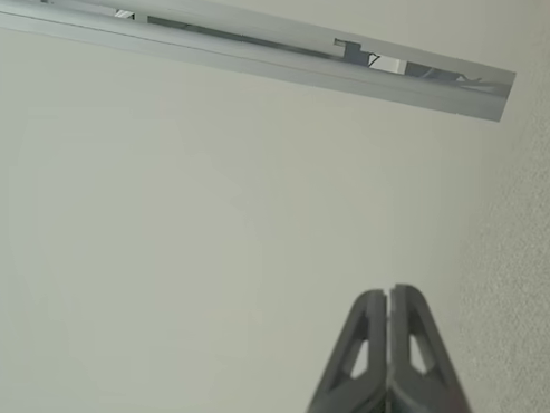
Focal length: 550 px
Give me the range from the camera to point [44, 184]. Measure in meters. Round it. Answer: About 0.85m.
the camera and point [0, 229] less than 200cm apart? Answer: yes
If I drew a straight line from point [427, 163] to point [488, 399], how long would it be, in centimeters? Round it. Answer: I'd say 50cm.
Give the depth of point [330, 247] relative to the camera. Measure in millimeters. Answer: Looks like 845mm.
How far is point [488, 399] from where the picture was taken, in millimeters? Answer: 317mm from the camera.
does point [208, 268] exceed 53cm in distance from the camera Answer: yes
